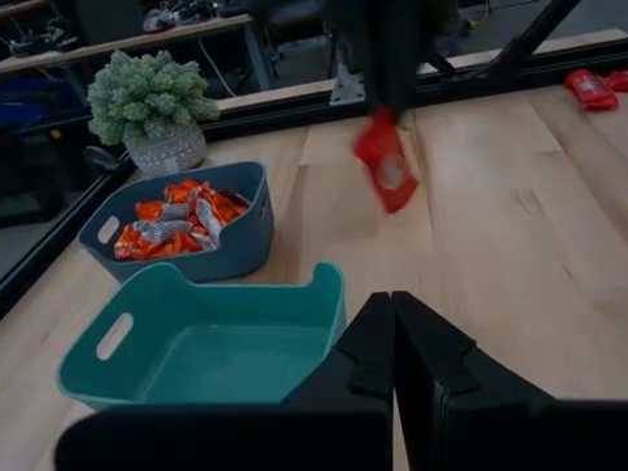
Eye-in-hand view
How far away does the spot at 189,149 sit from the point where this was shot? 538 millimeters
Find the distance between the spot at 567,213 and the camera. 324 millimeters
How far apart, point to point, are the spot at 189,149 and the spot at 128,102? 84 millimeters
